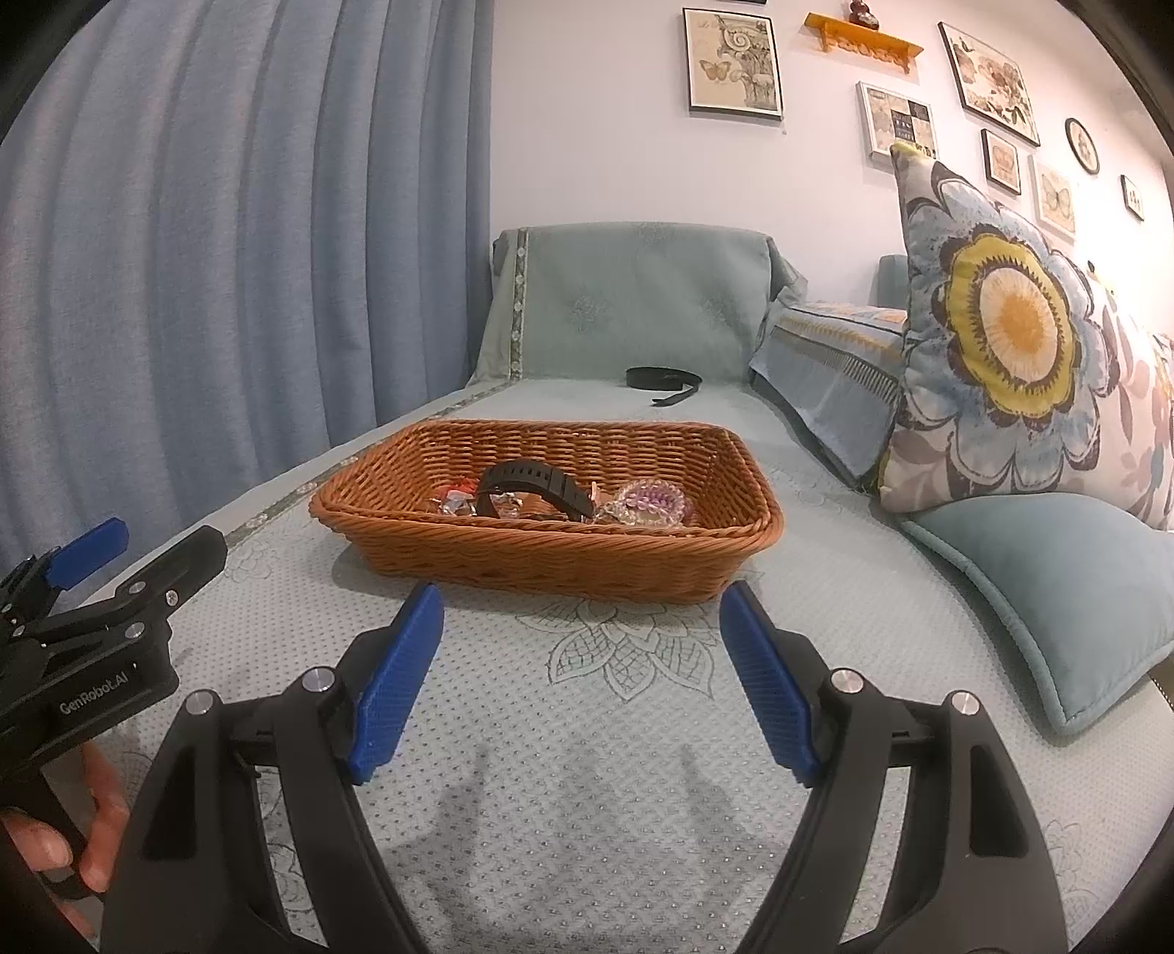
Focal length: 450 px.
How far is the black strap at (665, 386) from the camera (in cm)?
110.0
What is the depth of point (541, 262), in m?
1.153
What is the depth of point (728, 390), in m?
0.998
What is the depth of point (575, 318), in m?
1.150
